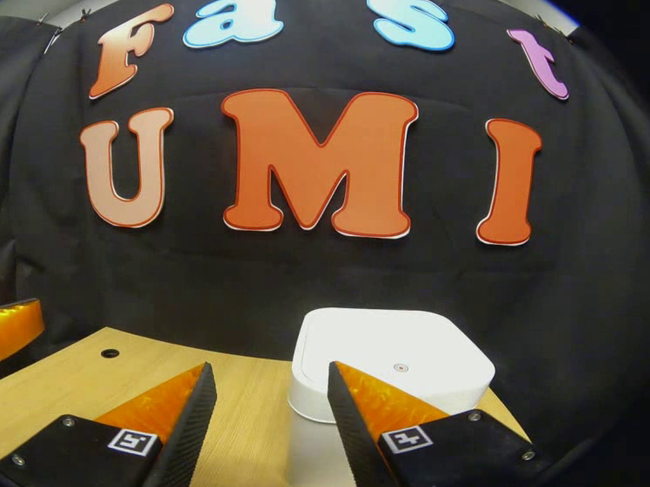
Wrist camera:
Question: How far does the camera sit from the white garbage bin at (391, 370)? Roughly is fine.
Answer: About 22 cm.

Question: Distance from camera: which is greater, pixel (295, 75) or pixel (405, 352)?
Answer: Pixel (295, 75).

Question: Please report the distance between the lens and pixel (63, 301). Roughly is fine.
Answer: About 48 cm.

